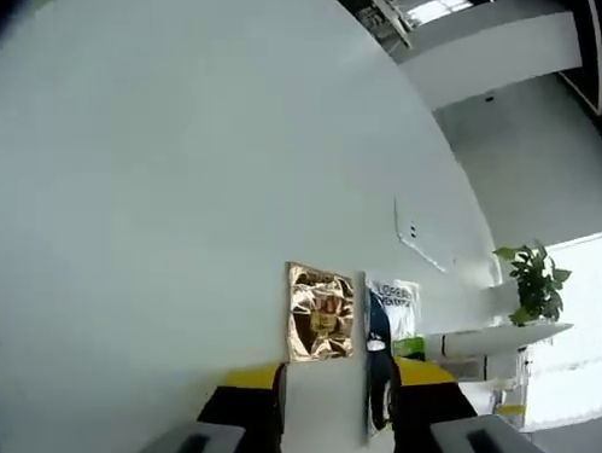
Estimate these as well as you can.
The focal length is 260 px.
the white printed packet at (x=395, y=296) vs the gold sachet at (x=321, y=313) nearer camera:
gold sachet
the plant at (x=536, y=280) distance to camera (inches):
25
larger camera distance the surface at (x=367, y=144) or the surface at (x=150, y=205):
surface at (x=367, y=144)
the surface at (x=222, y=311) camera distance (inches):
5
